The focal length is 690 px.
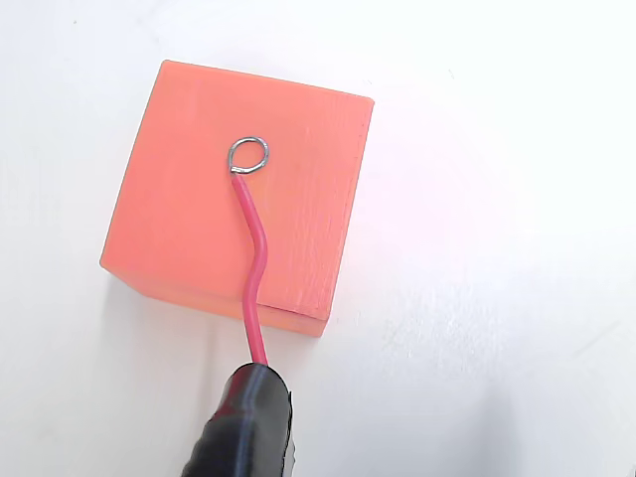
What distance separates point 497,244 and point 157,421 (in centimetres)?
10.1

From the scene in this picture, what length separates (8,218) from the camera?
17.3 cm

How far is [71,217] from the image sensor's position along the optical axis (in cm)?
17.4

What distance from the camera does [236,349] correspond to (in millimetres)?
169

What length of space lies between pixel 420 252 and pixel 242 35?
81 mm

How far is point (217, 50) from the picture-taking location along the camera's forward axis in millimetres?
189

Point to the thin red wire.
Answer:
(254, 268)

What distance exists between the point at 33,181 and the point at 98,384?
6.0cm

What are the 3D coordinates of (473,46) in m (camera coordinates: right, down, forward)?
(0.041, -0.059, 0.196)

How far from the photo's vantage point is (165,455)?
0.161 meters

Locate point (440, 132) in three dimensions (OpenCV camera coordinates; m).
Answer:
(0.029, -0.030, 0.188)

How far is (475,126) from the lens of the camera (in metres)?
0.189

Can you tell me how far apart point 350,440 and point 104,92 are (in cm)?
11.8

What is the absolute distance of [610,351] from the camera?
0.177 m

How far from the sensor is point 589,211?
0.611ft

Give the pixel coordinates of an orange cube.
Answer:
[238, 218]
